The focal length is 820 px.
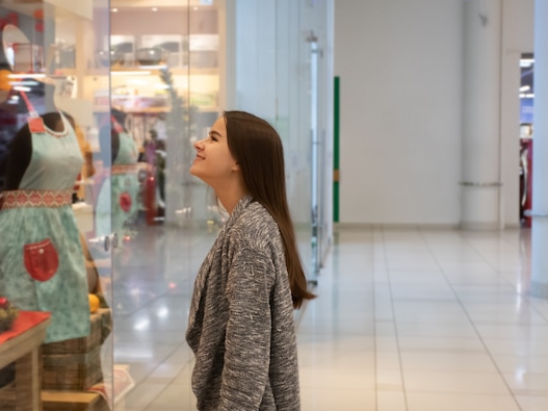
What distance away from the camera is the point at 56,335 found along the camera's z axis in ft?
9.30

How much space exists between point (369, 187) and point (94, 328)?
11492mm

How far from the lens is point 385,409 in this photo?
4.08 m

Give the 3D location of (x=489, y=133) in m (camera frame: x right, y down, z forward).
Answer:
(3.50, -1.17, 13.40)

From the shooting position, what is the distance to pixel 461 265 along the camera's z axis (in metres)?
9.26

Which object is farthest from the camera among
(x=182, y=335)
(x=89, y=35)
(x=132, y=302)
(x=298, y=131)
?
(x=298, y=131)

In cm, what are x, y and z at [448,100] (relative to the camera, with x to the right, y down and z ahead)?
(298, -179, 1404)

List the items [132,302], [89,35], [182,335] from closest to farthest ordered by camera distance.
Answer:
1. [89,35]
2. [182,335]
3. [132,302]

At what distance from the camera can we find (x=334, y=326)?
6063 mm

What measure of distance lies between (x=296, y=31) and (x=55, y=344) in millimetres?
4760

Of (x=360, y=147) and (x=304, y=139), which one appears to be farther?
(x=360, y=147)

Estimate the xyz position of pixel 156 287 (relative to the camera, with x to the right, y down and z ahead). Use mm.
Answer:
(-719, 502, 5048)

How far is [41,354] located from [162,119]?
2306mm

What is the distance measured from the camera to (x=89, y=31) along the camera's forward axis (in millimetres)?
3308

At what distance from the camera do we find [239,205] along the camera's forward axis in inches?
69.8

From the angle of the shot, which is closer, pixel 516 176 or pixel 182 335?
pixel 182 335

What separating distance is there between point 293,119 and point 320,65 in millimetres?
2788

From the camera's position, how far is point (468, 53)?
1369 centimetres

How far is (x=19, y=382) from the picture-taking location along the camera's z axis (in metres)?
2.47

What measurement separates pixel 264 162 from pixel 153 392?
2161mm

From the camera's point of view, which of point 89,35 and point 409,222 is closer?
point 89,35

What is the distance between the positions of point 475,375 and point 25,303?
2933mm

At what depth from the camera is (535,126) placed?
726cm
